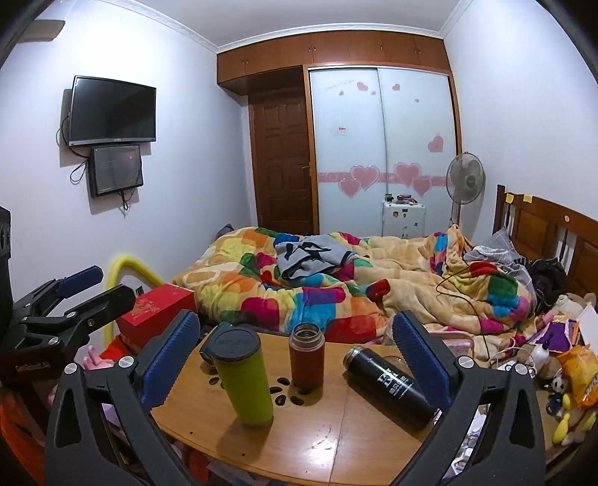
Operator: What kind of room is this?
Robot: It is a bedroom with a bed, a wardrobe and a small wooden table.
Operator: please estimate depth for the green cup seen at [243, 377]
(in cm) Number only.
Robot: 24.6
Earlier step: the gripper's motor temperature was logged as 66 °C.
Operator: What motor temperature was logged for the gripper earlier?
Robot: The gripper's motor temperature was logged as 66 °C.
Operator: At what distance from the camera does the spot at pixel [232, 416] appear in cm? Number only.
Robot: 31.5
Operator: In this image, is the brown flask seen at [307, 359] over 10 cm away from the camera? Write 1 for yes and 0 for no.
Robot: 1
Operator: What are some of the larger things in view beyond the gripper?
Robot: Bed, colorful blanket, wall-mounted screen, fan, wardrobe, door, table
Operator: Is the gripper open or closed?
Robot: It is open.
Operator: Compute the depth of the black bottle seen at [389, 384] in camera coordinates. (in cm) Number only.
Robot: 30.6
